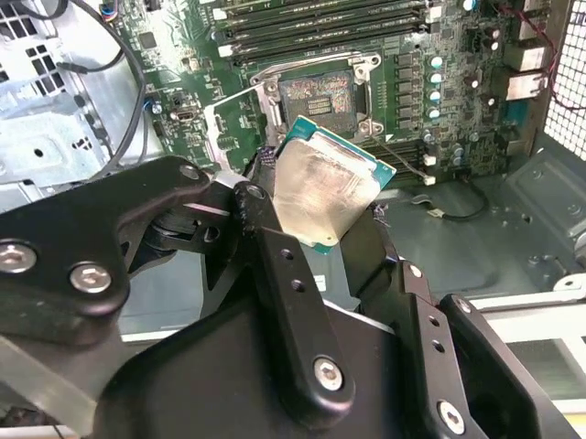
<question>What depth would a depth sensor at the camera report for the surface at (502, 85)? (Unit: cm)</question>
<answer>26.9 centimetres</answer>
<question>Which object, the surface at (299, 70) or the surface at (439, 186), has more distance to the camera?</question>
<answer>the surface at (439, 186)</answer>
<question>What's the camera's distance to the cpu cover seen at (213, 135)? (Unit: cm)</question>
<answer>26.5 centimetres</answer>
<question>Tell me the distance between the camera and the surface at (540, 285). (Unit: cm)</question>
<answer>22.1 centimetres</answer>
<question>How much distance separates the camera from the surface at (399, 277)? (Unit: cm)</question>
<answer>11.4 centimetres</answer>
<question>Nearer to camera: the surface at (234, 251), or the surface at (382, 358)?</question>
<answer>the surface at (382, 358)</answer>
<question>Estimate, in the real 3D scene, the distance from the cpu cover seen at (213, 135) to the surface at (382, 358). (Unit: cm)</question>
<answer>22.0 centimetres</answer>
